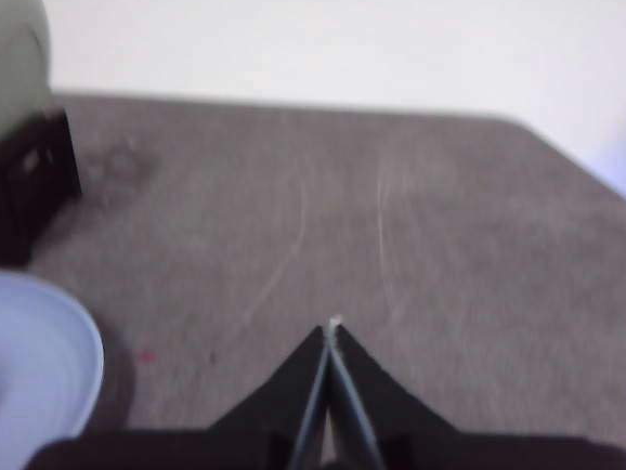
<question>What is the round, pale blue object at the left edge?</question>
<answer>A plate or shallow dish</answer>
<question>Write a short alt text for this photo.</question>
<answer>A blurry wrist-camera view of a grey-brown tabletop with a dark gripper at the bottom and a pale blue dish at the left.</answer>
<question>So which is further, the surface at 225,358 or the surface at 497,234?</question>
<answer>the surface at 497,234</answer>
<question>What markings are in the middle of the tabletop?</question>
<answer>Two thin, pale, curving lines</answer>
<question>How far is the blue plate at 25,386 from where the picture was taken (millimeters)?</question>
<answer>255 mm</answer>
